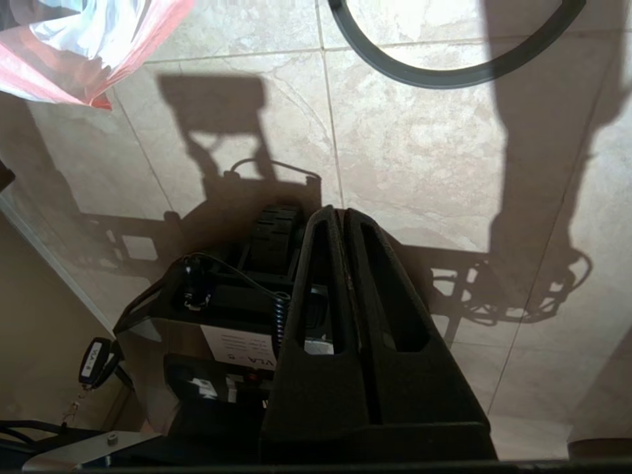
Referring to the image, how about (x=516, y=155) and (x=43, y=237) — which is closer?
(x=516, y=155)

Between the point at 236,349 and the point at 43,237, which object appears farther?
the point at 43,237

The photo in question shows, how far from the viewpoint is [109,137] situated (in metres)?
0.656

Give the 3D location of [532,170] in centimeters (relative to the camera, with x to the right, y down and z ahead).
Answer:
(28.0, -8.6, 55.0)

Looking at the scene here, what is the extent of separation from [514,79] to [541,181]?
150 mm

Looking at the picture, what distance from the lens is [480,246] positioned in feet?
2.163

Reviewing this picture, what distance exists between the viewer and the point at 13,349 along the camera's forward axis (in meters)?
0.857

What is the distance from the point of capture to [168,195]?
720 millimetres

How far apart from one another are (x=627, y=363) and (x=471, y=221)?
1.438 feet

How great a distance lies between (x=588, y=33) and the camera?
433 mm

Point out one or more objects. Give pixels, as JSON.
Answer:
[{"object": "hoop", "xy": [447, 76]}]

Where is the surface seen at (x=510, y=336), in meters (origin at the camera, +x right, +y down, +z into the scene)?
(0.362, 0.185, 0.792)

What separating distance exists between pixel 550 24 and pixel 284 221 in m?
0.390

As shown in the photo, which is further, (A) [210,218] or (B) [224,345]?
(A) [210,218]

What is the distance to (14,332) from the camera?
2.823ft

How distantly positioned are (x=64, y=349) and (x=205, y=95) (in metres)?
0.737

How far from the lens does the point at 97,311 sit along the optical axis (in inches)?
41.36

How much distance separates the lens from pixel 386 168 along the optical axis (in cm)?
60.1
